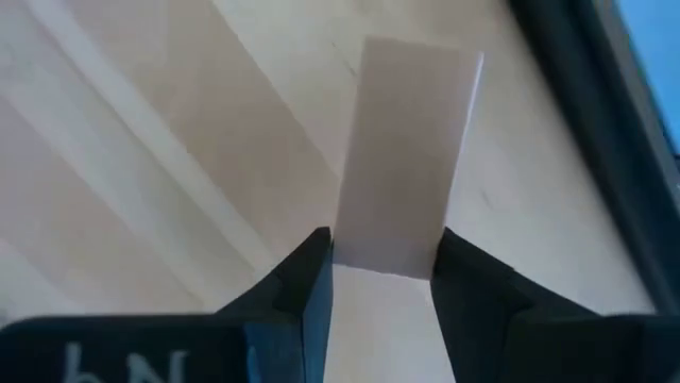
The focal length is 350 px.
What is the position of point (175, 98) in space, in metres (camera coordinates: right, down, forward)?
(-0.068, -0.039, 0.143)

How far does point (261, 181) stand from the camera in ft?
0.511

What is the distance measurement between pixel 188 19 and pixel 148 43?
1.9 cm

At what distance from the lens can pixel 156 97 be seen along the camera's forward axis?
0.142 m

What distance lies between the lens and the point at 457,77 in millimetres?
83

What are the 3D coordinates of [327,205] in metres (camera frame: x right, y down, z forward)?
(-0.005, 0.007, 0.161)

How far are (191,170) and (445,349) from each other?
0.124 m

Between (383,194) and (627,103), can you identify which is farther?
(627,103)

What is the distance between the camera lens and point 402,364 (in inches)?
7.52

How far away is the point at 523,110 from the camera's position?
156 mm

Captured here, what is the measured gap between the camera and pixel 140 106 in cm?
14.3

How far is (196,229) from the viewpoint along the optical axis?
0.523 feet

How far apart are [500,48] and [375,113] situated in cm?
9.5

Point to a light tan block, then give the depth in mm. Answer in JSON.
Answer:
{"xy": [409, 149], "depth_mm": 88}

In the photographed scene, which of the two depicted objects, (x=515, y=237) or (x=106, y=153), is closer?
(x=106, y=153)

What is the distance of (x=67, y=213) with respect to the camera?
0.500 feet

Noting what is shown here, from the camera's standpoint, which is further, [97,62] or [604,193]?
[604,193]

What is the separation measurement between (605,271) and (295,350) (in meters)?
0.198
